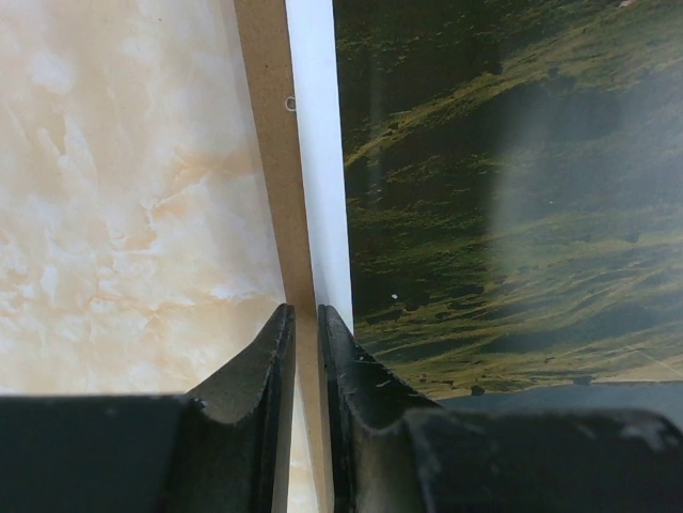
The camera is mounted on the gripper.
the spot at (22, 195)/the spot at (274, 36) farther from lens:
The spot at (22, 195).
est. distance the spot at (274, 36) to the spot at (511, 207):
80 mm.
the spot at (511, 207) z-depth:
129 mm.
